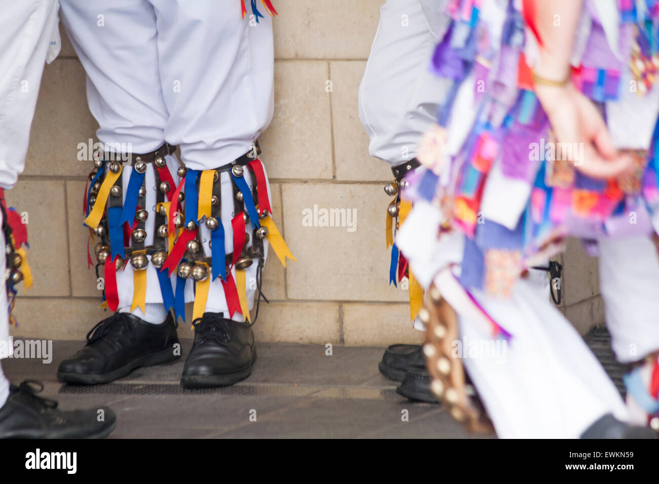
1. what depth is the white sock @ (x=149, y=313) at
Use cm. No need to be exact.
211 cm.
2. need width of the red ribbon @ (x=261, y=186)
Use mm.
22 mm.
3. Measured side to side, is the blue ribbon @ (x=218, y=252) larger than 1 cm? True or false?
True.
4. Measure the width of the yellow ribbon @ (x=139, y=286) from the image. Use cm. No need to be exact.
3 cm.
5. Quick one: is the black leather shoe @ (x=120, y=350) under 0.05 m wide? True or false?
False.
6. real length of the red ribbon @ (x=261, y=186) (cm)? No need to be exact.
11 cm.
